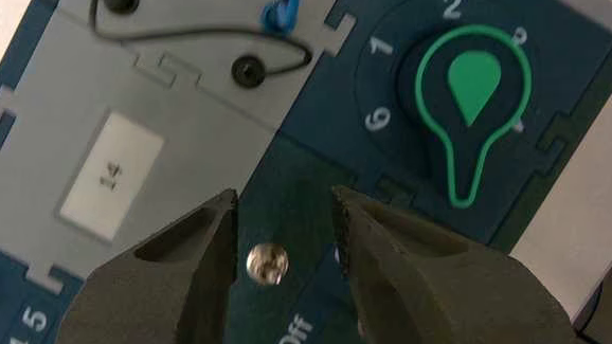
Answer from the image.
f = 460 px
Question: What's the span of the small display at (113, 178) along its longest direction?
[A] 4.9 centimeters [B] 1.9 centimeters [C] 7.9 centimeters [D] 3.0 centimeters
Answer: A

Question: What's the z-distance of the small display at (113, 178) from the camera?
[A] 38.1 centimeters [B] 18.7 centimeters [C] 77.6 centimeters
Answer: B

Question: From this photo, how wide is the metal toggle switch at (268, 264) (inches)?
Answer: 0.7 inches

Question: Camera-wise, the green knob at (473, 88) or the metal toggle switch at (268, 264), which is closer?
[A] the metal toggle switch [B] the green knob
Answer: B

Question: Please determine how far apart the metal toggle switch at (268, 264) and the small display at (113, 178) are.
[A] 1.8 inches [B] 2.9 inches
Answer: B

